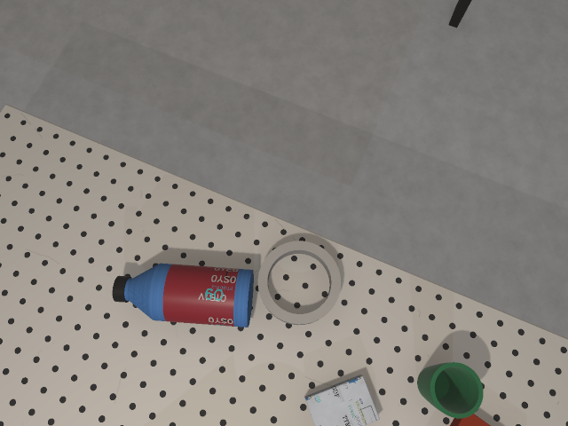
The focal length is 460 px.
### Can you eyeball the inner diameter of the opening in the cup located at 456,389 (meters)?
0.04

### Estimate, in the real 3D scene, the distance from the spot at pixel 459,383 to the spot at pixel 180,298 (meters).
0.32

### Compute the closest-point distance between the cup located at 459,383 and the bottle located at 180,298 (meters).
0.20

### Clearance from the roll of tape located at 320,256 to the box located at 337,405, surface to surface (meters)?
0.07

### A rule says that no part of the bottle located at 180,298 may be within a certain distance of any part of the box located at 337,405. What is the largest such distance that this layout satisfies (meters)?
0.10

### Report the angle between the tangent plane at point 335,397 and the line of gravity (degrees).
90

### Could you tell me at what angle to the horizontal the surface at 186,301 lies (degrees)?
20

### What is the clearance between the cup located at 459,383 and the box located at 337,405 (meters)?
0.05

